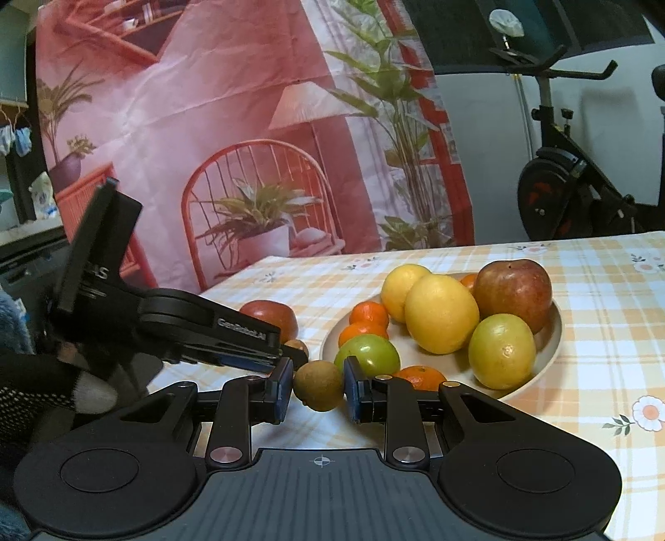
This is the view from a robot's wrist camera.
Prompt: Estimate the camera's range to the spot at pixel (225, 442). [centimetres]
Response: 6.2 centimetres

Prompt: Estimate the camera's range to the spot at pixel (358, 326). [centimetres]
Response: 24.8 centimetres

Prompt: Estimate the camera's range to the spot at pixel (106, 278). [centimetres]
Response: 13.0 centimetres

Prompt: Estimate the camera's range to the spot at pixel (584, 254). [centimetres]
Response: 28.2 centimetres

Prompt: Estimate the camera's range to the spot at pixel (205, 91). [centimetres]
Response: 65.1 centimetres

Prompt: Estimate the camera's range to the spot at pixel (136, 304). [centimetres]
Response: 14.1 centimetres

